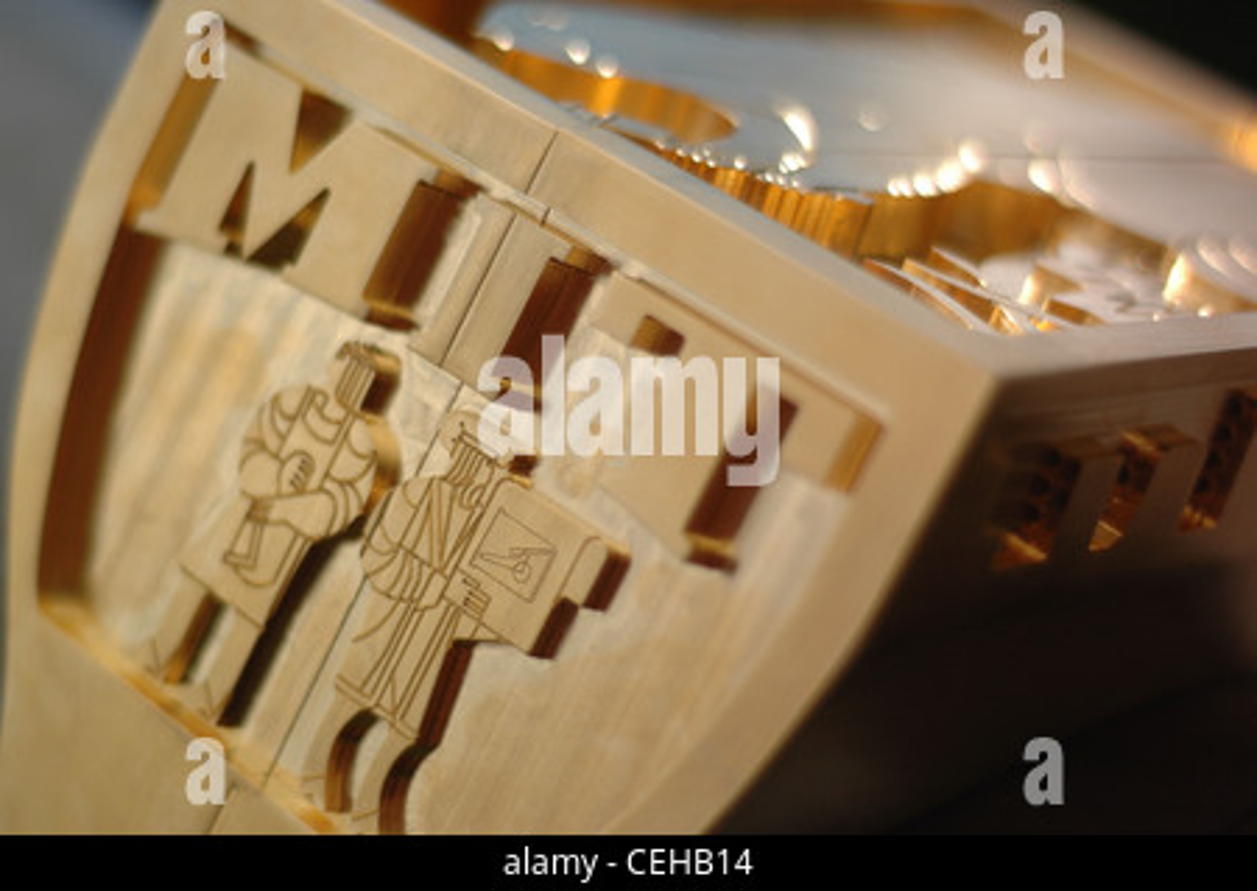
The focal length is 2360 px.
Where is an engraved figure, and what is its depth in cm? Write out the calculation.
Pixel: (445, 610)
Endpoints: (328, 805), (523, 481)
Span in pixels = √((523 - 328)² + (805 - 481)²) = 378 px
Actual span ≈ 5.5 cm
Depth = focal length · actual span / span in pixels = 2360 · 5.5 / 378 = 34.3 cm
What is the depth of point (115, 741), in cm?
38.4
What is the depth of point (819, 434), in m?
0.312
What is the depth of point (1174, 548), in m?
0.355
